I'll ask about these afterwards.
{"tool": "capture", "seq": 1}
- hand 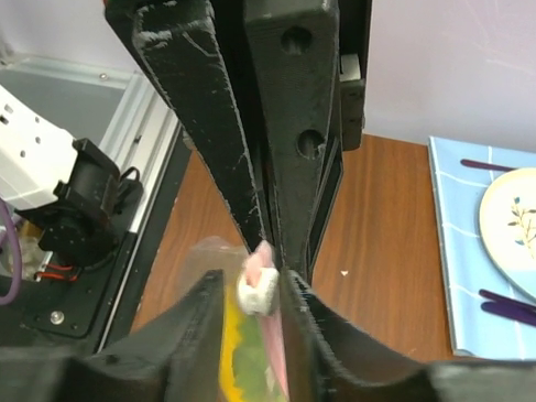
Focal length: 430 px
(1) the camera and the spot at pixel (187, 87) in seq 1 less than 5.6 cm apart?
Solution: No.
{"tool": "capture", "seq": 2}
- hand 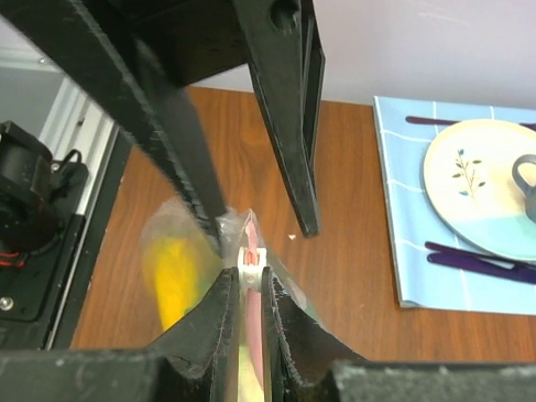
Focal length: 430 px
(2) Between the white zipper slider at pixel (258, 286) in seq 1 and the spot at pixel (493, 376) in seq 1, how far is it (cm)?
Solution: 11.1 cm.
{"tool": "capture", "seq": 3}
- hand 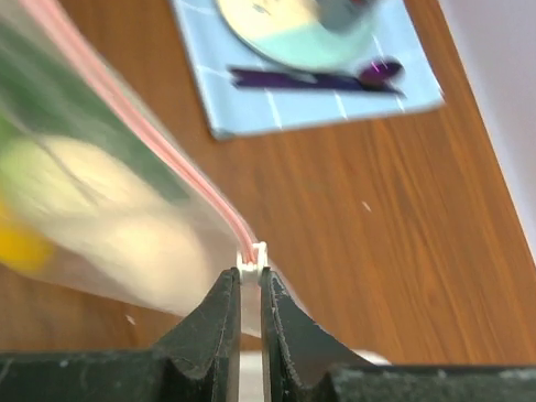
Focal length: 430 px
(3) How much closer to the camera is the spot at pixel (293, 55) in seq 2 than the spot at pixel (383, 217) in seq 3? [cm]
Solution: 35.9 cm.
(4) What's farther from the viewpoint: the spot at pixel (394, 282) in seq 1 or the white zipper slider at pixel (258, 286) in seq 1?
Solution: The spot at pixel (394, 282) in seq 1.
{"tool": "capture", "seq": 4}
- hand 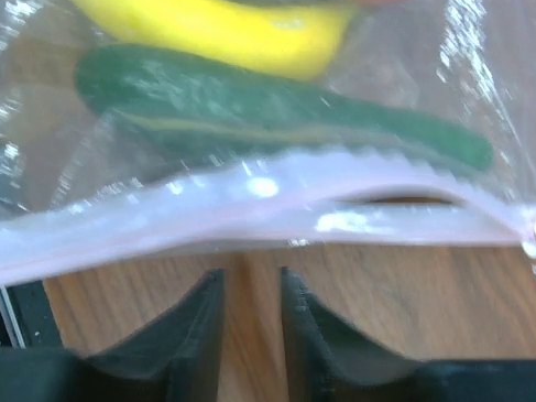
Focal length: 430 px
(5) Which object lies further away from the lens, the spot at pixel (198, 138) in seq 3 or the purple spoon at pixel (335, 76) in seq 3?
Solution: The purple spoon at pixel (335, 76) in seq 3.
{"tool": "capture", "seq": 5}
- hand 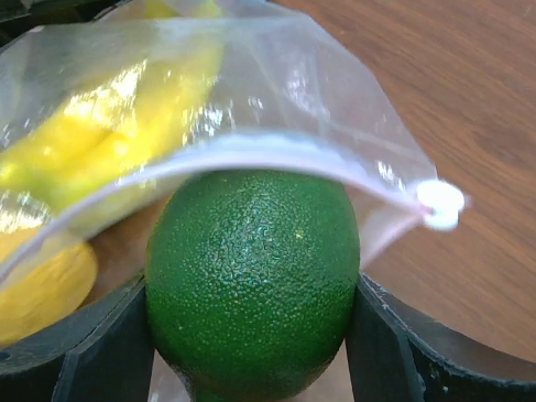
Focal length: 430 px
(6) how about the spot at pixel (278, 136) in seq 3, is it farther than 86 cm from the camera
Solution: No.
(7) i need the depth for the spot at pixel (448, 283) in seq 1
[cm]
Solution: 49.2 cm.
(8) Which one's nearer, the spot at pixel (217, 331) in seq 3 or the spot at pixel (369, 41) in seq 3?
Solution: The spot at pixel (217, 331) in seq 3.
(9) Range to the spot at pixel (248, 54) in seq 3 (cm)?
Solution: 49.3 cm.
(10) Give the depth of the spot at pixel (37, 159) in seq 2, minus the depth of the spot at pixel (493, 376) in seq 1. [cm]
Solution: 36.3 cm.
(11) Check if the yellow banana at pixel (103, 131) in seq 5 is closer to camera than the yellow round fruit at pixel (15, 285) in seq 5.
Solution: No.
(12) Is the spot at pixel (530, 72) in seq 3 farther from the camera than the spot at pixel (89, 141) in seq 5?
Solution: Yes.
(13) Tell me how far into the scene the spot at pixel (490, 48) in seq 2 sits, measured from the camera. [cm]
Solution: 57.6 cm.
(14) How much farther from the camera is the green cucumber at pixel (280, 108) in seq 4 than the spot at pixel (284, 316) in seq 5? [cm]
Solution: 9.2 cm.
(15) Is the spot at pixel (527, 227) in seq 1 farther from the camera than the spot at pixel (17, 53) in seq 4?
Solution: Yes.
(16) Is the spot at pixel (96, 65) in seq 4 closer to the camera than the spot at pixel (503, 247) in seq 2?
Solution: Yes.
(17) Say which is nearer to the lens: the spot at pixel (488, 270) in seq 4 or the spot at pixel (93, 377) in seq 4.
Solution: The spot at pixel (93, 377) in seq 4.
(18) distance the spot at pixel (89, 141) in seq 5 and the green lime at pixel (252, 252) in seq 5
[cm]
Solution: 13.6 cm.
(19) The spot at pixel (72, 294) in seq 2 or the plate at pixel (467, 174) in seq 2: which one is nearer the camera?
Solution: The spot at pixel (72, 294) in seq 2.
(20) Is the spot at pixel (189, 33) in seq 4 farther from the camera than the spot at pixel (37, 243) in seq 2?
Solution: No.
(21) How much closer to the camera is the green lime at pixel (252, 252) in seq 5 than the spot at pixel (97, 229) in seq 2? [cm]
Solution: 39.3 cm.
